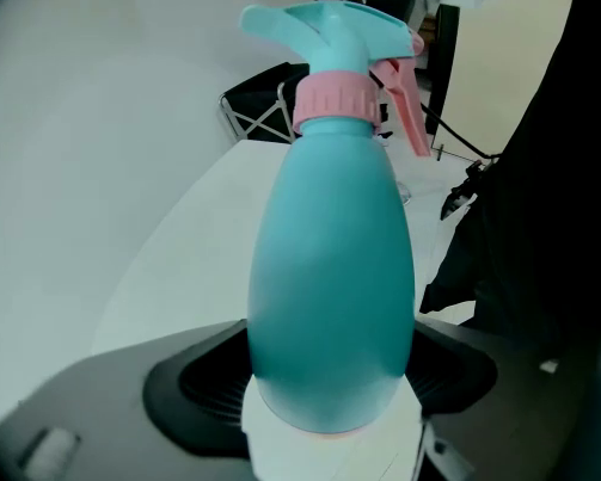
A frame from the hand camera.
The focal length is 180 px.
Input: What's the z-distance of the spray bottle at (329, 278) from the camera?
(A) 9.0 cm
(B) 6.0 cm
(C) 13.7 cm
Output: (B)
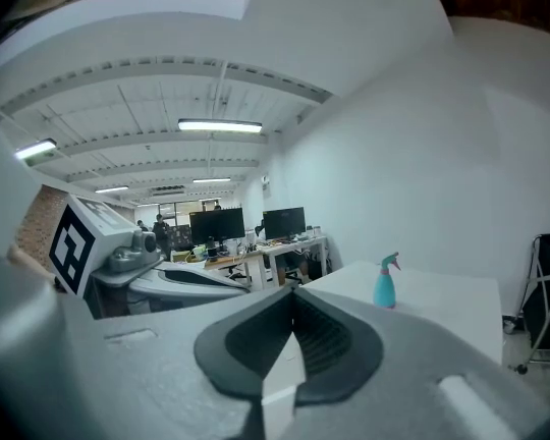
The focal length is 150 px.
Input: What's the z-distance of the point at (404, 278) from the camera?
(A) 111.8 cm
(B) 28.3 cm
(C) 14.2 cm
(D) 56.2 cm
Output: (D)
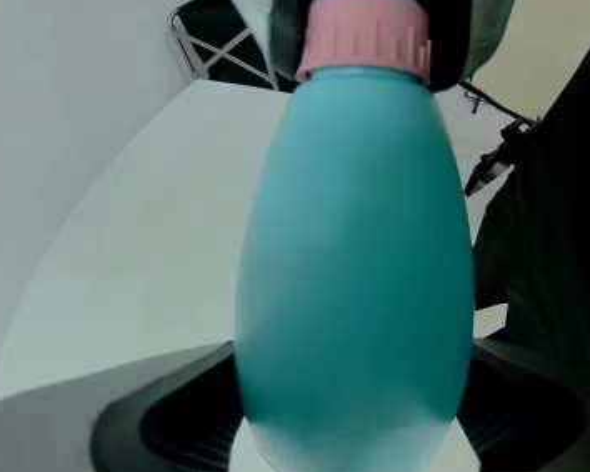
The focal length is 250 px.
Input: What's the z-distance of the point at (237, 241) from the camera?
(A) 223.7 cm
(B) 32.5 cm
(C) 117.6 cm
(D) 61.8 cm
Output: (B)
